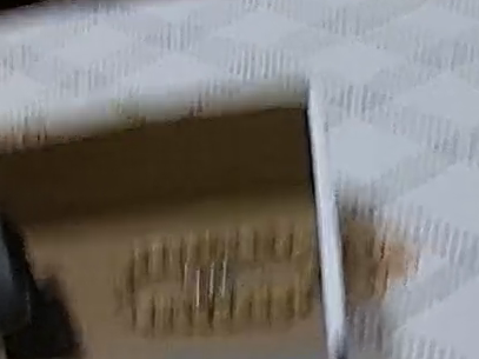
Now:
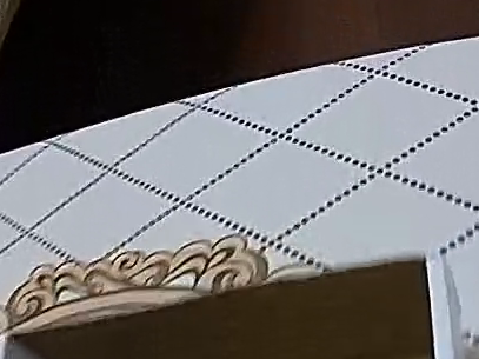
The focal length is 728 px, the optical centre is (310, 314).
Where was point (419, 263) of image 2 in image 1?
[302, 101]
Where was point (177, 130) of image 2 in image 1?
[82, 30]
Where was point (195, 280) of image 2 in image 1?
hidden
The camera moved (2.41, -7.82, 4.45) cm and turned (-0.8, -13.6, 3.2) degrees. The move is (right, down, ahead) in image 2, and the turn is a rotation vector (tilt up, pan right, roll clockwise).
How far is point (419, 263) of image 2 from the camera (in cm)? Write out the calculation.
Same point in image 1: (302, 101)
Lens distortion: too large to triangulate
Depth by eye ≈ 24.2 cm
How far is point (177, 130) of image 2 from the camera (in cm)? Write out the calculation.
Same point in image 1: (82, 30)
Lens distortion: too large to triangulate
Depth by eye ≈ 40.9 cm
